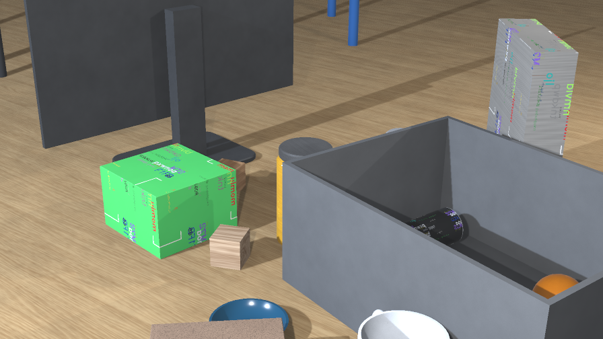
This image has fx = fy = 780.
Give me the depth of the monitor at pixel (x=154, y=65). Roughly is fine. 1306 mm
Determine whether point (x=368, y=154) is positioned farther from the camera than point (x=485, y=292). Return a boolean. true
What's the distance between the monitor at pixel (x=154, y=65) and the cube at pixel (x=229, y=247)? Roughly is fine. 406 mm
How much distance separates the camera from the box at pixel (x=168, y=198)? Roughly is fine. 1065 mm
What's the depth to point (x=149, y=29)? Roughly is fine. 1279 mm
